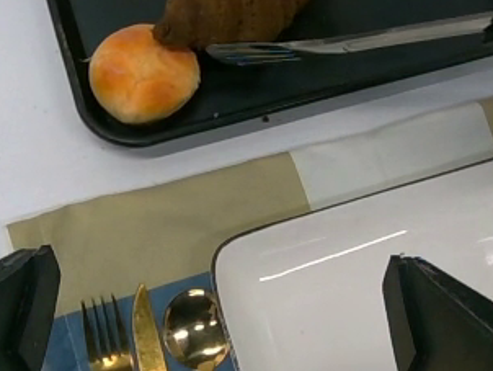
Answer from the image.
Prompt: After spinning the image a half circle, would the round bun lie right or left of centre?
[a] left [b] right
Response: b

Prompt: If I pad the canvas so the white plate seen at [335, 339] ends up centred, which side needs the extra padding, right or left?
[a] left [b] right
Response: b

